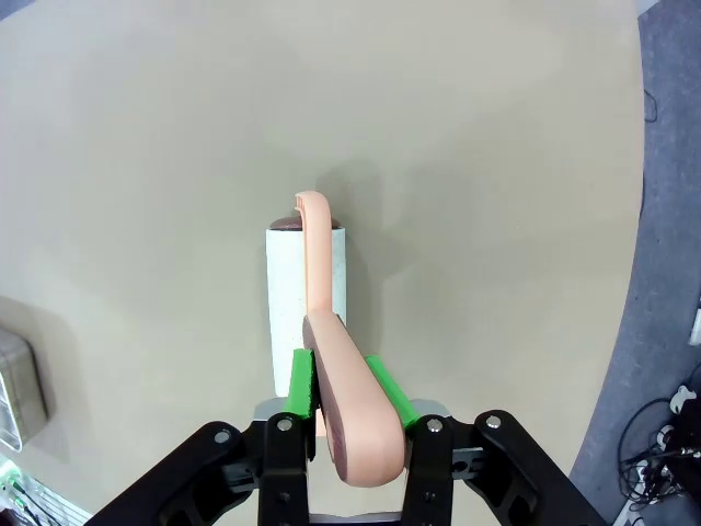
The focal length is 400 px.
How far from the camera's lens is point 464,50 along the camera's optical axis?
211 millimetres

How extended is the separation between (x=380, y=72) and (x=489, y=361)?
0.195 m

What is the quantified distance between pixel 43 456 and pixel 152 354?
11.85 inches

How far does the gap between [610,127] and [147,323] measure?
14.31 inches

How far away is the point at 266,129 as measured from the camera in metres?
0.240

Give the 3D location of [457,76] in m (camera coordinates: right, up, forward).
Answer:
(0.064, 0.118, 0.215)

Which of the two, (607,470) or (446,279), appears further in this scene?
(607,470)

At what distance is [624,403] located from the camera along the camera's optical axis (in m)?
1.162

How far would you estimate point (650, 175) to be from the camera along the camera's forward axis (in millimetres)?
1018

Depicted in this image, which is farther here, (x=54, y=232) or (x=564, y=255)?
(x=54, y=232)

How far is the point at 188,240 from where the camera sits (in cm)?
26.3

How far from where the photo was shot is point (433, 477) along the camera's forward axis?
0.089 metres

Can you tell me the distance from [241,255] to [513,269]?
17.6 cm

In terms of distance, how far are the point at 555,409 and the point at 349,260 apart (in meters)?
0.180

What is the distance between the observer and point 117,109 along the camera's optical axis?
253 mm

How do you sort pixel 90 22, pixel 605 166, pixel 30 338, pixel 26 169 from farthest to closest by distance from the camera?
pixel 30 338 > pixel 26 169 > pixel 90 22 > pixel 605 166

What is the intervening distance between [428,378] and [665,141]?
4.400ft

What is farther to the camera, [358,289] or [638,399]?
[638,399]

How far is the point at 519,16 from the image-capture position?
20.0cm

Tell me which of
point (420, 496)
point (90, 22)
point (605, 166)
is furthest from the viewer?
point (90, 22)

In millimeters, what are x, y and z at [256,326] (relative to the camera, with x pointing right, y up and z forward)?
(-65, -38, 268)

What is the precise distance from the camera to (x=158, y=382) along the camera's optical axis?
29.3 centimetres

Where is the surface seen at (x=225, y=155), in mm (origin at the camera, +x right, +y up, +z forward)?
(-84, 77, 247)
